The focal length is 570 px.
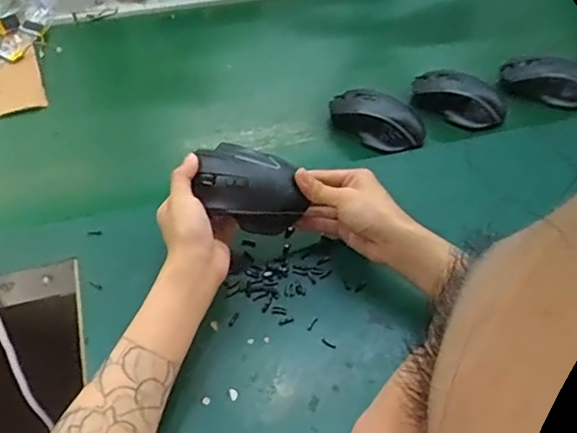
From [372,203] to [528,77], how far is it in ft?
1.098

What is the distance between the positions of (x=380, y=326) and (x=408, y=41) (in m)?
0.453

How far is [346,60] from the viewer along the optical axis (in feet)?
2.643

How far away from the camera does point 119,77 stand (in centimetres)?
80.5

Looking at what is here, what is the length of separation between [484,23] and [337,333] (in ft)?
1.686

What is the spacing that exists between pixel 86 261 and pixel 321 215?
0.227m

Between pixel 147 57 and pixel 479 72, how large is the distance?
468 mm

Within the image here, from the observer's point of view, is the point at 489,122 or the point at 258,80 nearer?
the point at 489,122

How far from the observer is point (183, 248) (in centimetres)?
46.2

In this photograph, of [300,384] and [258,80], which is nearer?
[300,384]

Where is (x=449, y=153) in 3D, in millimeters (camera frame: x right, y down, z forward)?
(187, -73, 664)

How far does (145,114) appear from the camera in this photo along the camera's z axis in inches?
29.12

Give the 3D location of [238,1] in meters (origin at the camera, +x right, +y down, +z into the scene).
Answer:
(-0.075, -0.325, 0.862)

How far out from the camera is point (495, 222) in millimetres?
761

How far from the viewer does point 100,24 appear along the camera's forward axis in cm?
86.1

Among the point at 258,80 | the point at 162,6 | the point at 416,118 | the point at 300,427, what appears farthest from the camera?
the point at 162,6

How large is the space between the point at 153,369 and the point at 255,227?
0.162 m

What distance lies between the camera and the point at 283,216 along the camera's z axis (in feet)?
1.711

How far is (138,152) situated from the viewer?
27.61 inches

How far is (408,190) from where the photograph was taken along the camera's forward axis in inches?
27.75

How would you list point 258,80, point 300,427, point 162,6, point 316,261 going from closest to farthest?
point 300,427, point 316,261, point 258,80, point 162,6

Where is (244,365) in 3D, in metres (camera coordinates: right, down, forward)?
(-0.036, 0.124, 0.475)

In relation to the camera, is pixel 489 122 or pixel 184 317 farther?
pixel 489 122
